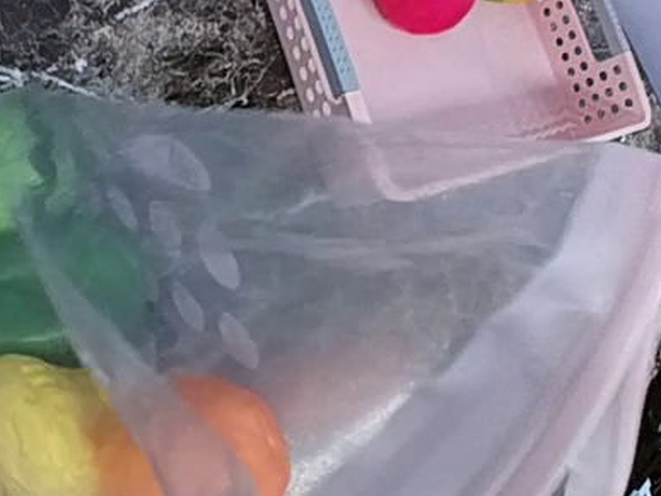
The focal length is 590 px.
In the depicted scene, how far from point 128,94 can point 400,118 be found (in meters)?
0.19

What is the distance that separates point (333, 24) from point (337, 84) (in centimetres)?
3.5

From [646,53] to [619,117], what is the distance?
0.28 metres

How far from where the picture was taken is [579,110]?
0.49 m

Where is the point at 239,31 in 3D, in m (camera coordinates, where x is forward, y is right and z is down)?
(0.373, -0.058, -0.145)

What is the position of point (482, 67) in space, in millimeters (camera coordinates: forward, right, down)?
(463, 129, -146)

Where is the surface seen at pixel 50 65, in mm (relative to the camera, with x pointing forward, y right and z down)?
(314, -168, -111)

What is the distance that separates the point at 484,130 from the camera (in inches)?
17.89

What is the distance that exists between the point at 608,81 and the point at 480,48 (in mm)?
118

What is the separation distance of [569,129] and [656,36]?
0.900 ft

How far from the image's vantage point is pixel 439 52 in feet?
1.46

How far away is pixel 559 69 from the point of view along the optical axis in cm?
49.7

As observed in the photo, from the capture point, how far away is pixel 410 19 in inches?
15.63

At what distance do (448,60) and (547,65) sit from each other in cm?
12.2

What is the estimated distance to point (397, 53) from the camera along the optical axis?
0.42 m

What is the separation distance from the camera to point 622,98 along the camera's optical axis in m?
0.45

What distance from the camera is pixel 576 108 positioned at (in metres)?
0.49

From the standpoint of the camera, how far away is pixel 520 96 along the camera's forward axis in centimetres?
47.9
